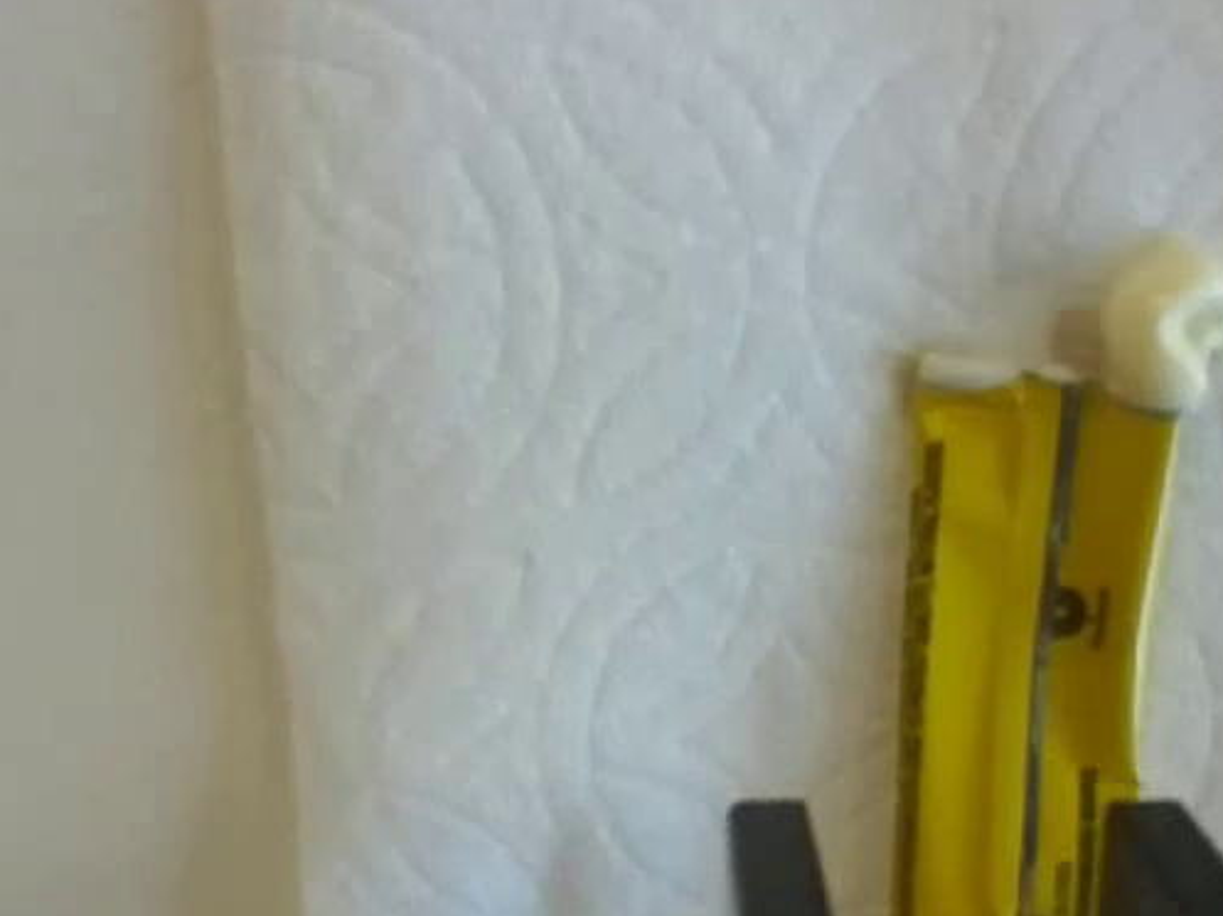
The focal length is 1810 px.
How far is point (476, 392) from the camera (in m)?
0.195
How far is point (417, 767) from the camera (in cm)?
21.1
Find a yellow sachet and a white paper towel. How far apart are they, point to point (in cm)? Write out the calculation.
Yellow sachet: at (973, 784), depth ~ 20.3 cm
White paper towel: at (581, 486), depth ~ 19.8 cm
Gap across the image ~ 5.5 cm
Depth gap = 20.3 - 19.8 = 0.5 cm
Total distance = sqrt(gap across the image**2 + depth gap**2) = sqrt(5.5**2 + 0.5**2) = 5.5 cm
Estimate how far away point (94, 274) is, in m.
0.197
